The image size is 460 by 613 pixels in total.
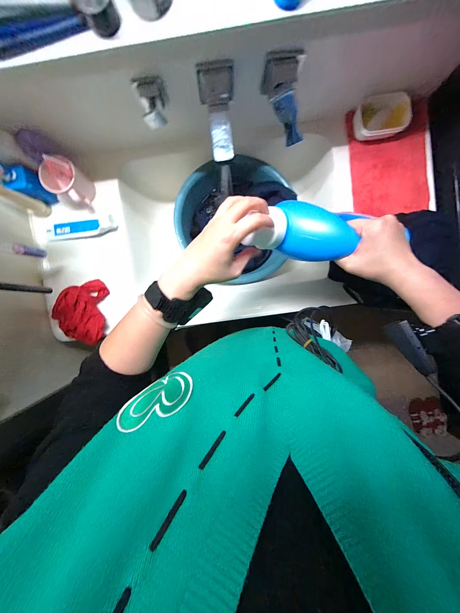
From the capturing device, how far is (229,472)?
161 millimetres

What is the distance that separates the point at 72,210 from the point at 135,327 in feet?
1.677

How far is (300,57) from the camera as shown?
371 millimetres

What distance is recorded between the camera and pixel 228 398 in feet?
0.684

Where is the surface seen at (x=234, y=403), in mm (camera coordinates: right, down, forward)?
(4, 94, 203)

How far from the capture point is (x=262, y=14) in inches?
10.63

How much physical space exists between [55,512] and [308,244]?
367 millimetres

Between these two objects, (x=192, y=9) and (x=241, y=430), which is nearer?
(x=241, y=430)

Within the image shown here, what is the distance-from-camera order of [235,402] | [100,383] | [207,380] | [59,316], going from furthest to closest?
[100,383] > [59,316] > [207,380] > [235,402]

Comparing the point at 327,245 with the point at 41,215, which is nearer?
the point at 327,245

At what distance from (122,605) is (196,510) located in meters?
0.050

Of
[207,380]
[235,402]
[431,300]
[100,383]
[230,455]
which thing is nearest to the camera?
[230,455]

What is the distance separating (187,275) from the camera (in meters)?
0.267

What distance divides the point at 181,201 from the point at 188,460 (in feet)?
1.829

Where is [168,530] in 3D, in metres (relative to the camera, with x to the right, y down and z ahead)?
(-0.039, 0.143, 0.135)

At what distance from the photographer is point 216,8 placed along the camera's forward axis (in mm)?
271

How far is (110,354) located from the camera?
0.906ft

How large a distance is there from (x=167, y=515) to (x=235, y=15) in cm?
53.0

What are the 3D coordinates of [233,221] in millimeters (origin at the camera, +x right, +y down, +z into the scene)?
(4, -104, 259)

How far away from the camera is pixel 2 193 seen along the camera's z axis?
454mm

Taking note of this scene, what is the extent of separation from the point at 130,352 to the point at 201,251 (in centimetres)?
16.1

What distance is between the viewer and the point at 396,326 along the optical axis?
0.932ft

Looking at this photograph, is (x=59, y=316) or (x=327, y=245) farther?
(x=59, y=316)
